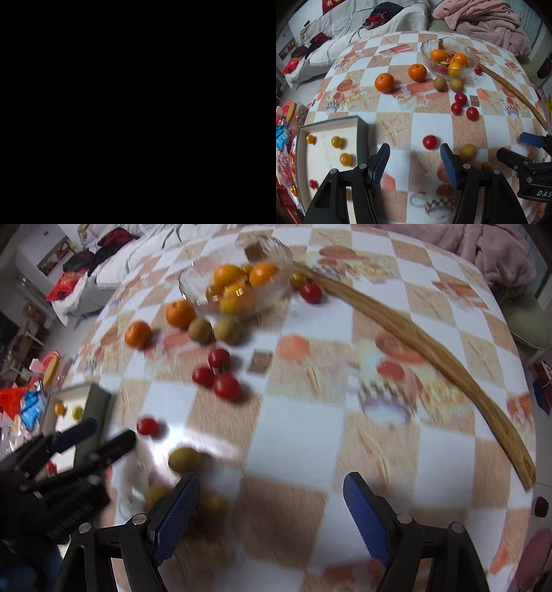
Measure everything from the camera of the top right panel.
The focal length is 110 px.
true width of the lone red cherry tomato near [429, 141]: 2.0 cm
